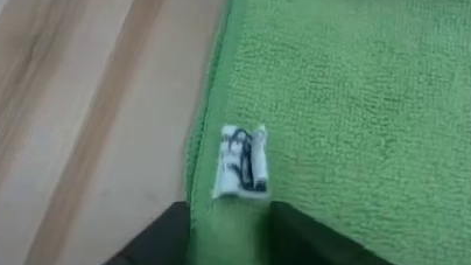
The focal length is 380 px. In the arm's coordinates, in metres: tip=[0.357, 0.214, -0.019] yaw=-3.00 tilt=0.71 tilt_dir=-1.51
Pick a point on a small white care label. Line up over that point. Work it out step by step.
Small white care label: pixel (240, 161)
Spot straight below the gripper: (224, 217)
Offset right in the picture: about 0.005 m
Offset up in the picture: about 0.016 m
Picture right, in the arm's axes = (cos(yaw), sin(yaw)) = (cos(-3.00), sin(-3.00)) = (-0.990, -0.141)
Picture up, in the arm's axes = (-sin(yaw), cos(yaw)) = (0.141, -0.990)
Move = offset right * picture right + offset up * picture up = 0.005 * (-0.990, -0.141) + 0.016 * (0.141, -0.990) = (-0.003, -0.017) m
New position = tip + move = (0.357, 0.214) + (-0.003, -0.017) = (0.354, 0.197) m
Distance to move = sqrt((-0.003)^2 + (-0.017)^2) = 0.017 m
Lined up to begin with (within 0.02 m)? 0.017 < 0.02, so yes
